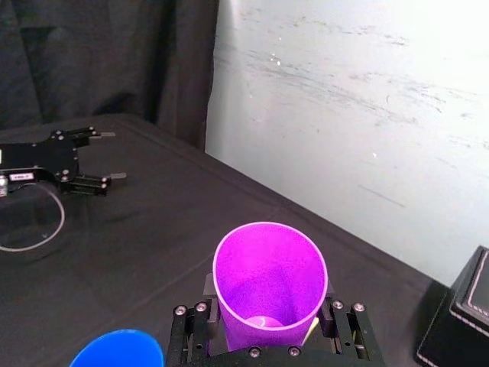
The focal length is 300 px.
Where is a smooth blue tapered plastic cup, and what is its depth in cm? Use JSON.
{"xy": [121, 348], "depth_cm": 23.5}
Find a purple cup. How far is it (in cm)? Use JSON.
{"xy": [269, 269], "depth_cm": 18.8}
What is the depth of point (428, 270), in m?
0.682
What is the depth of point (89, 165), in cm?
58.7
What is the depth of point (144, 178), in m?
0.572
